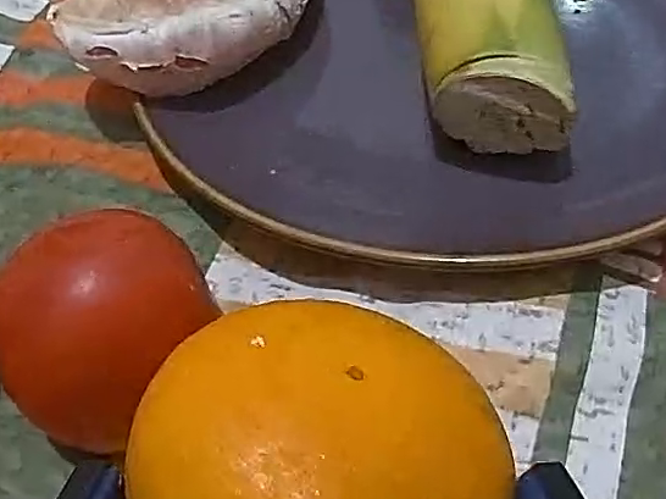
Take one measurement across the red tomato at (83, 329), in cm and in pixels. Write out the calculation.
Actual span: about 4.6 cm
Edges: (24, 415), (159, 221)
Span in pixels = sqrt((159 - 24)^2 + (415 - 221)^2) = 236 px
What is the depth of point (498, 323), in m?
0.157
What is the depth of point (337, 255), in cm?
16.0
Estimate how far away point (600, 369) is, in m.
0.149
